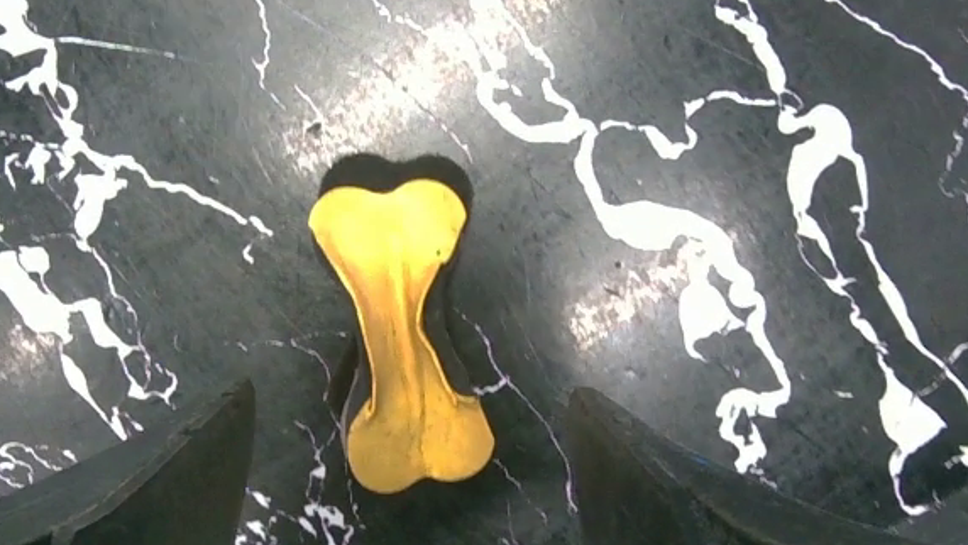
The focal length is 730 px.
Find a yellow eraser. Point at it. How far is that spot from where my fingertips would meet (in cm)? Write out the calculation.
Where the fingertips would meet: at (404, 401), depth ≈ 14.9 cm
Yellow eraser: at (398, 332), depth ≈ 16.8 cm
Ahead = object depth − fingertip depth = 16.8 − 14.9 = 1.9 cm
Right of the fingertips ≈ -0.2 cm
Down from the fingertips ≈ -1.3 cm
Distance = √(ahead² + right² + down²) = √(1.9² + (-0.2)² + (-1.3)²) = 2.3 cm
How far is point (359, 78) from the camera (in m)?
0.184
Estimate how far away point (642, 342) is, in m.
0.191
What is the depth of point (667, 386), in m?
0.192
